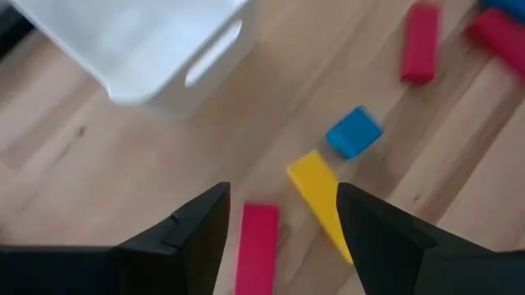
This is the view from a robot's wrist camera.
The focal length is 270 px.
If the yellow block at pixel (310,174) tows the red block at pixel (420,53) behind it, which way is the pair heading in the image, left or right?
left

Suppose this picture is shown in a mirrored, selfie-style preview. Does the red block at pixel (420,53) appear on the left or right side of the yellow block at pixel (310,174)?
left

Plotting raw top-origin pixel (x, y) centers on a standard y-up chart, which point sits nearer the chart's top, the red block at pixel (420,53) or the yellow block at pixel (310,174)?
the yellow block

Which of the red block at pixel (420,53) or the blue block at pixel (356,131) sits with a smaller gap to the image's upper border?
the red block

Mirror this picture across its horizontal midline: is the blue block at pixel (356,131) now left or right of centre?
right

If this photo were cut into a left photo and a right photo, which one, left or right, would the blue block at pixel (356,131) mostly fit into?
right

